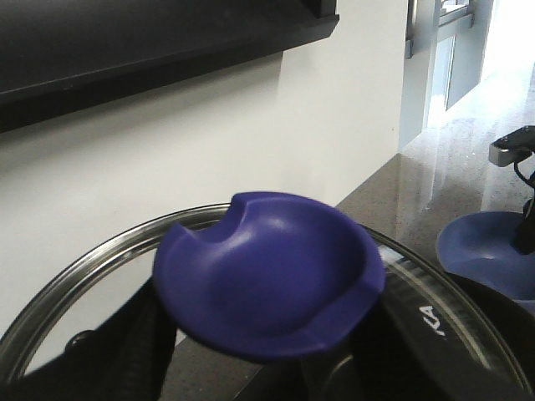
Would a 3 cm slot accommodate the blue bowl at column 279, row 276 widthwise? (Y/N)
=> N
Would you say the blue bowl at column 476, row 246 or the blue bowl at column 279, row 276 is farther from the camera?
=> The blue bowl at column 476, row 246 is farther.
